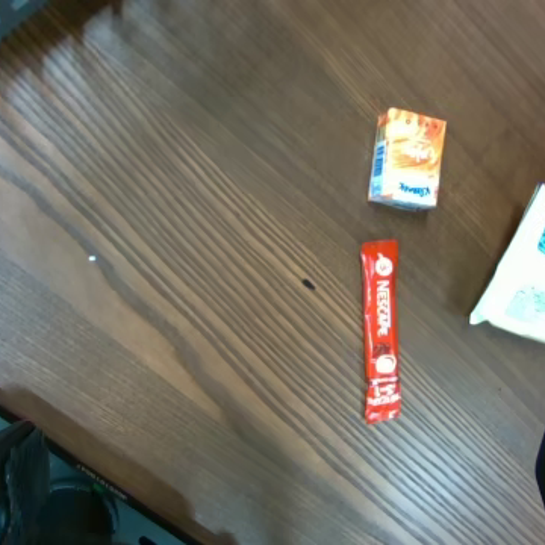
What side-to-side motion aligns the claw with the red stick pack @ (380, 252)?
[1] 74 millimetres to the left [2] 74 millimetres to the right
[2] 74 millimetres to the right
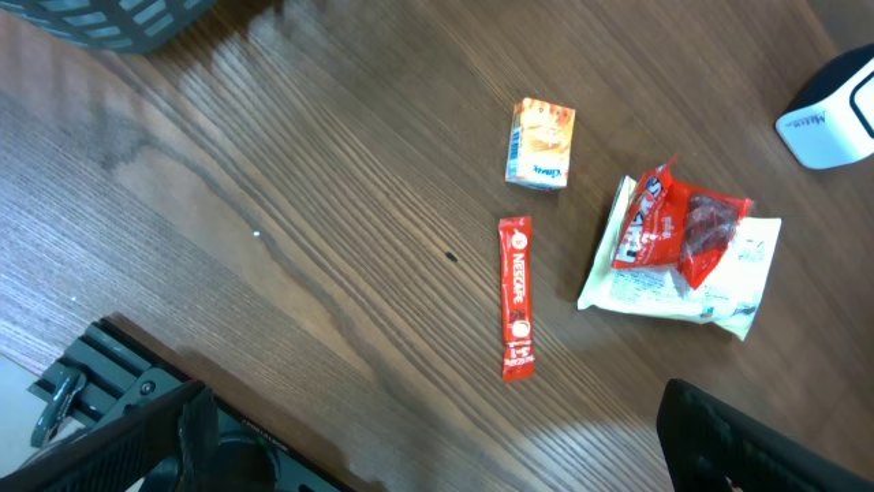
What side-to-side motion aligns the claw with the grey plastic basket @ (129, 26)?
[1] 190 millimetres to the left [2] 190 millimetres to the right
[1] 190 millimetres to the left
